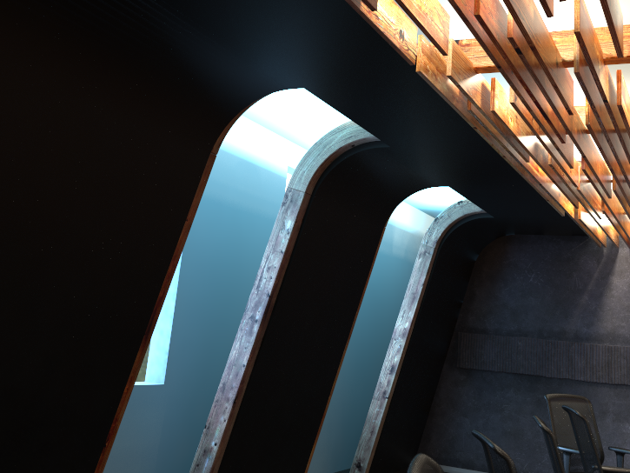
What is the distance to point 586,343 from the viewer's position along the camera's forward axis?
971 centimetres

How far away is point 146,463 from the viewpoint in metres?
6.42

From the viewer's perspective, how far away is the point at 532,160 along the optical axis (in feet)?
19.6

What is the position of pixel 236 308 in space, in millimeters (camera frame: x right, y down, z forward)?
(-746, 672, 7495)

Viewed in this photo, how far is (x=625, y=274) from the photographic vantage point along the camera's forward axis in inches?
379

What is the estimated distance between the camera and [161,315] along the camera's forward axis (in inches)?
263

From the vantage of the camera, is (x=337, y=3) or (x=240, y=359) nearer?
(x=337, y=3)

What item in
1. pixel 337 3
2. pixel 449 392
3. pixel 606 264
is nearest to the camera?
pixel 337 3

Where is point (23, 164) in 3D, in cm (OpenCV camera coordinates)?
(-142, -35, 373)

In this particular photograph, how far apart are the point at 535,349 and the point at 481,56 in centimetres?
655

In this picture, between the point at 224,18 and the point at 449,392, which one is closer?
the point at 224,18

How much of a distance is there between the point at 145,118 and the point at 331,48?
1.16m

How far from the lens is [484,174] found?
6.65m

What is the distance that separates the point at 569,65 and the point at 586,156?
140cm

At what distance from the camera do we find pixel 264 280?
244 inches

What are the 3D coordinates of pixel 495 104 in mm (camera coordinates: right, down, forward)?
(1062, -767, 4399)

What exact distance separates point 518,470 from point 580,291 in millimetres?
2324

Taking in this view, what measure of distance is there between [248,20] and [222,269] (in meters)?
3.86

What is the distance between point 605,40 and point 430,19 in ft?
3.76

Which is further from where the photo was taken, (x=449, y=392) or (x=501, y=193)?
(x=449, y=392)

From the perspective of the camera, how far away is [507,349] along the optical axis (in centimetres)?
1013

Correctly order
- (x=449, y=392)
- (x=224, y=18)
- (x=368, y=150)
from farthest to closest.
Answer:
(x=449, y=392)
(x=368, y=150)
(x=224, y=18)

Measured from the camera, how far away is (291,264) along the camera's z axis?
624cm
